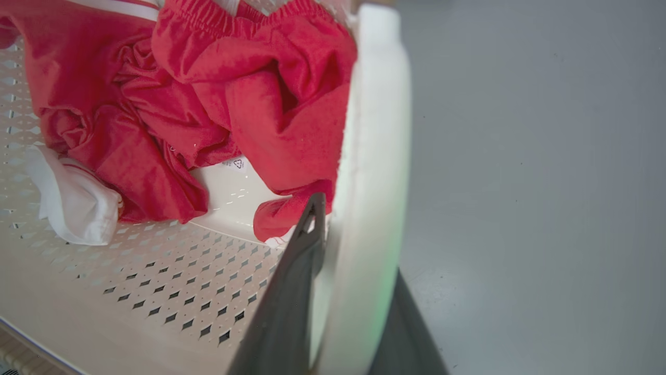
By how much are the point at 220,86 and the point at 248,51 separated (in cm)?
4.3

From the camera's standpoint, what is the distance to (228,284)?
202 mm

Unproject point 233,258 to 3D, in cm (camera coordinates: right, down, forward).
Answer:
(-8.7, 6.6, 22.8)

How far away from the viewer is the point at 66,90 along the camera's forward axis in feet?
0.667

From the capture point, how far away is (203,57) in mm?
182

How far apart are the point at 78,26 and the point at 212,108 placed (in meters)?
0.124

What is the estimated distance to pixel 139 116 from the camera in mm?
239

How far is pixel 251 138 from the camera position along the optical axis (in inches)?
7.49

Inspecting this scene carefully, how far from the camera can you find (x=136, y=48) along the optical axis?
0.219 meters

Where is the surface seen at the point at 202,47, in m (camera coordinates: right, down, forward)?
(-0.094, -0.101, 0.185)

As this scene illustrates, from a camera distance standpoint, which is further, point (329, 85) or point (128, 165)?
point (128, 165)

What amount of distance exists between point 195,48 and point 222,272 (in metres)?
0.175

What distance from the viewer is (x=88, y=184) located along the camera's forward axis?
0.212m

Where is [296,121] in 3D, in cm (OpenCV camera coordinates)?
(-2.3, -4.2, 17.0)

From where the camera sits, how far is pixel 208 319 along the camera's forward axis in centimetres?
17.4

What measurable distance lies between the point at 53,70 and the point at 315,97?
0.213 meters

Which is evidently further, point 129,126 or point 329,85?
point 129,126

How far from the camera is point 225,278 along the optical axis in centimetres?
20.7

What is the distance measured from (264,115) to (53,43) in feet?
0.602
